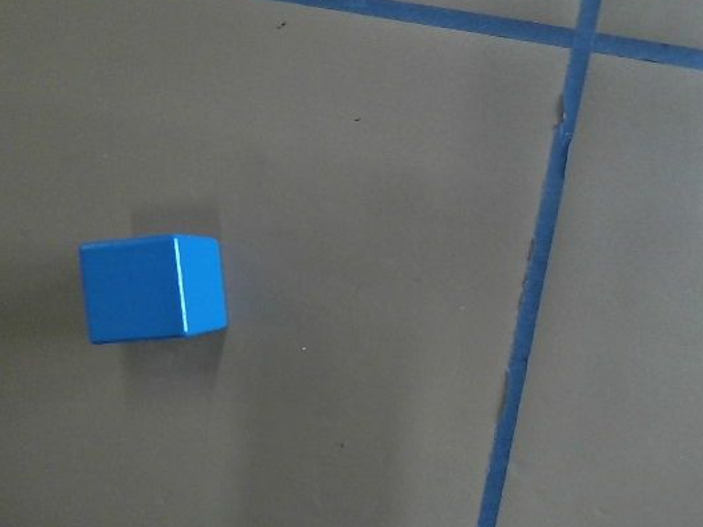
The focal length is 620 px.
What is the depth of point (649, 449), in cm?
32.8
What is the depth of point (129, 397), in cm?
34.9
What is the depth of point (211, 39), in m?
0.335
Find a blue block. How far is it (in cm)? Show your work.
Pixel: (153, 288)
Opposite edges: (149, 238), (158, 337)
Apparent span = √((158 - 149)² + (337 - 238)²) = 99 px
True span ≈ 4.7 cm
Distance = focal length · true span / apparent span = 620 · 4.7 / 99 = 29.4 cm
